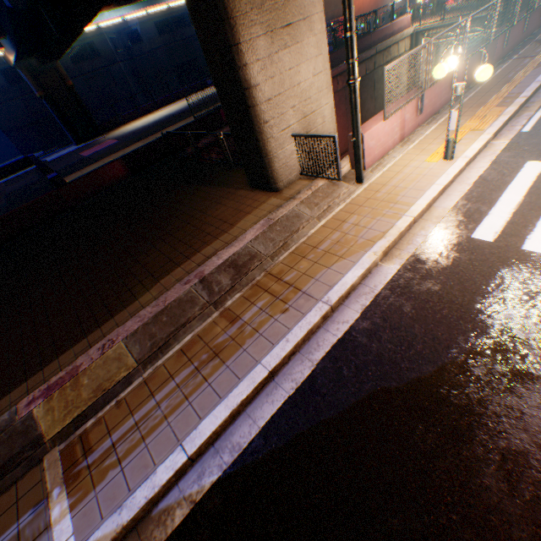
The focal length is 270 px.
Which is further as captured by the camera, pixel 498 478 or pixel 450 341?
pixel 450 341

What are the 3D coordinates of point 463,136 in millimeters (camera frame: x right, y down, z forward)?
(5414, -3755, 7582)

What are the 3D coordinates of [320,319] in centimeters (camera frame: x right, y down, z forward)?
(84, 81, 453)

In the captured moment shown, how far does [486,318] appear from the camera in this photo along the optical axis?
394 centimetres

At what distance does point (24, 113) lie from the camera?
32.5 m

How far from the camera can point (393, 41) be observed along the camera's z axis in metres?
22.2

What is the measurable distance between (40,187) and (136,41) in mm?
33989

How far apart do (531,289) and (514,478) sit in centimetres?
269

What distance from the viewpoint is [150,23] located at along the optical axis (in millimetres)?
37281

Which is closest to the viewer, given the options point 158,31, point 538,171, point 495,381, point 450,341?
point 495,381

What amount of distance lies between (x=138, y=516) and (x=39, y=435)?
227 cm

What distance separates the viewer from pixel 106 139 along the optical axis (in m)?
26.4

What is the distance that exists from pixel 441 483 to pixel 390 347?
1.60 metres

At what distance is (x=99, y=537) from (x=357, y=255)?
546 centimetres

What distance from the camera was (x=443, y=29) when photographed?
22125mm

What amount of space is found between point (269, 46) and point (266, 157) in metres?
2.31

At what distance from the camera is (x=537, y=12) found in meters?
12.3

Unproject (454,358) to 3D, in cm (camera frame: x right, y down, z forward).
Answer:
(249, 120, 367)

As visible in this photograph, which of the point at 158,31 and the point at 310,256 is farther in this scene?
the point at 158,31

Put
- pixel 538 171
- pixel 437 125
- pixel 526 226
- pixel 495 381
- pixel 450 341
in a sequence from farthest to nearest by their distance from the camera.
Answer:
pixel 437 125
pixel 538 171
pixel 526 226
pixel 450 341
pixel 495 381

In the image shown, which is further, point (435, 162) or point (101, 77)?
point (101, 77)

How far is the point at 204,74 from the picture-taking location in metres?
44.5

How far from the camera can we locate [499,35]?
32.8 ft
